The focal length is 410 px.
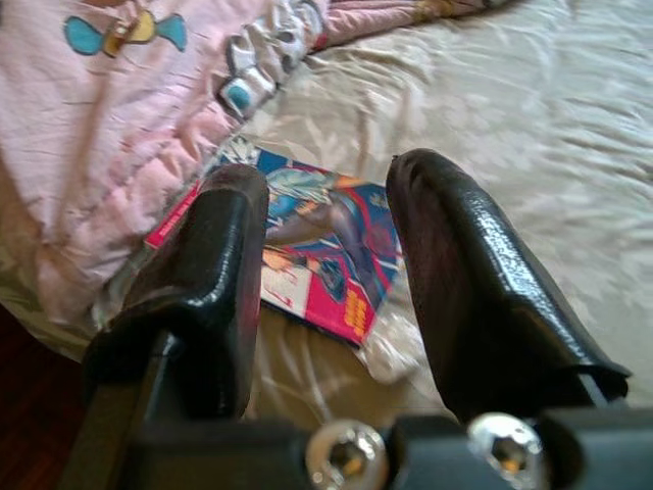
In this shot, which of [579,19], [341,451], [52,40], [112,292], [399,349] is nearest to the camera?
[341,451]

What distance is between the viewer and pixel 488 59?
57.3 centimetres

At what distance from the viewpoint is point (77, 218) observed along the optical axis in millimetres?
363

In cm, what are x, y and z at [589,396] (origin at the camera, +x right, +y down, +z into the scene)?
(4.3, 2.5, 6.5)

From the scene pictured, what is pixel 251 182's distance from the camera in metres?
0.09

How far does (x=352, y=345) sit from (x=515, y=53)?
0.51 meters

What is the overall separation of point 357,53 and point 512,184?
0.946 feet

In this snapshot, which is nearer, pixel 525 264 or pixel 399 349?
pixel 525 264

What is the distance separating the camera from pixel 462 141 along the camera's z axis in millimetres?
470

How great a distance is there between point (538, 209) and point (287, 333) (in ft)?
0.91

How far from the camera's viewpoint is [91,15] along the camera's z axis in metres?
0.49

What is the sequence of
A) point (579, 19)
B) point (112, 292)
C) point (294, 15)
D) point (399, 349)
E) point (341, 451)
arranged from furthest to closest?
point (579, 19) → point (294, 15) → point (112, 292) → point (399, 349) → point (341, 451)

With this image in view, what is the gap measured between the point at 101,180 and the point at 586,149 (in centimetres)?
51.3

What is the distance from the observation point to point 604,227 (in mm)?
396

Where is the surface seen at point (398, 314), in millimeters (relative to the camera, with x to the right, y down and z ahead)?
(60, 57, 327)

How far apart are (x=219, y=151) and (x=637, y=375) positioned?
1.397 ft

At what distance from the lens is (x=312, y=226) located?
1.242 feet

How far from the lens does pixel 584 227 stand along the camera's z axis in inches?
15.61

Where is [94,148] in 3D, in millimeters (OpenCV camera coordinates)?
(-214, -88, 383)

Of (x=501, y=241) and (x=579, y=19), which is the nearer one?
(x=501, y=241)

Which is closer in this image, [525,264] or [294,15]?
[525,264]

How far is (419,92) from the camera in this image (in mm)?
525

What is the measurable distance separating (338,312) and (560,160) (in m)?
0.32
